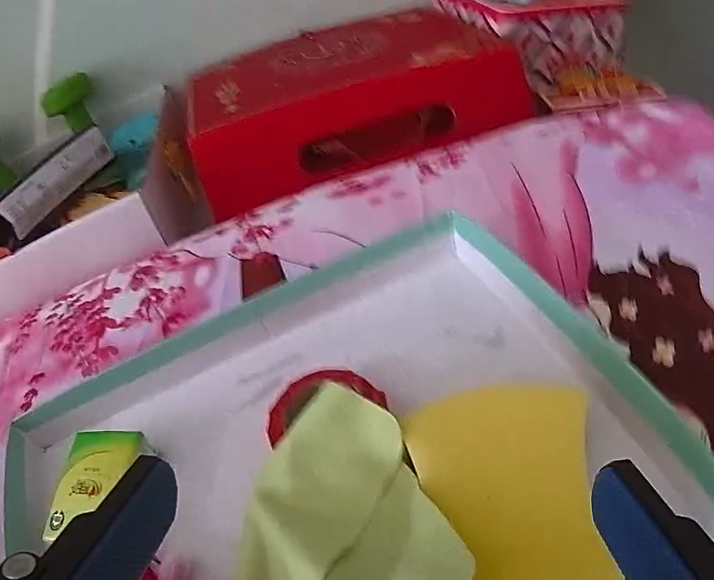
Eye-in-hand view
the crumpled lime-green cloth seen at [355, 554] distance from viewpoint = 159 mm
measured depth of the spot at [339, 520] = 171 mm
